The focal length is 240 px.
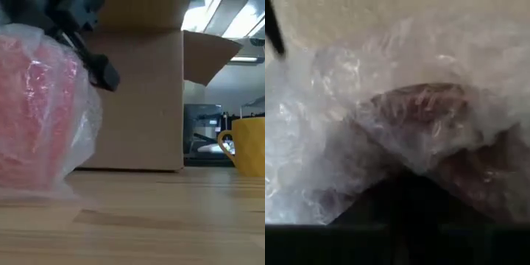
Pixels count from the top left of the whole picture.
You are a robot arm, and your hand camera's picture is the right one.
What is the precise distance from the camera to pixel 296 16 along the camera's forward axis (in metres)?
0.184

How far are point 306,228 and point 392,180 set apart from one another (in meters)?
0.054

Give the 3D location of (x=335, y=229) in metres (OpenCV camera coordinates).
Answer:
(-0.009, 0.014, 0.033)

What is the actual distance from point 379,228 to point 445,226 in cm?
2.8

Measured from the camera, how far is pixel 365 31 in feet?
0.557

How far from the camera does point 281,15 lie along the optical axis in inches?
7.39

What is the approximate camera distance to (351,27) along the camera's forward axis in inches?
6.76

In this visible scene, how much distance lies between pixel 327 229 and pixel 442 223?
0.111 feet

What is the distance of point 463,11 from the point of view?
153 mm

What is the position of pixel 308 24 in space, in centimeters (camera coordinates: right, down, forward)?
(-6.9, -8.5, 18.1)

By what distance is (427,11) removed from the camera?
0.159 metres

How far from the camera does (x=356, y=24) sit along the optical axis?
171 mm

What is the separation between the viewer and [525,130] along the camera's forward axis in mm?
111

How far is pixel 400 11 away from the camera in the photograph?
163mm

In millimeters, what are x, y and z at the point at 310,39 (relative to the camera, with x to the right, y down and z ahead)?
(-68, -72, 181)
